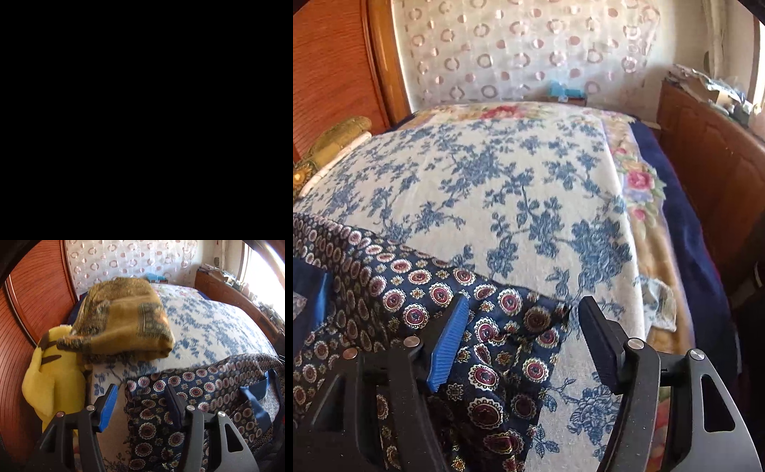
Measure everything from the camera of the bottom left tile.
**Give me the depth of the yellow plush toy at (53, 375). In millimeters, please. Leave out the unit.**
244

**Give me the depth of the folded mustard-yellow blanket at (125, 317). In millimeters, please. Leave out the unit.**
167

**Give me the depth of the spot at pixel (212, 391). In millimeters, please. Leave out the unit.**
122

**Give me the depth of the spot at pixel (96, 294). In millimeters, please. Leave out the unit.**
238

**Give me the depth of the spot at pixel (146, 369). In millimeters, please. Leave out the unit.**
161

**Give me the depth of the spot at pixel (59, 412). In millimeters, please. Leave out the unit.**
61

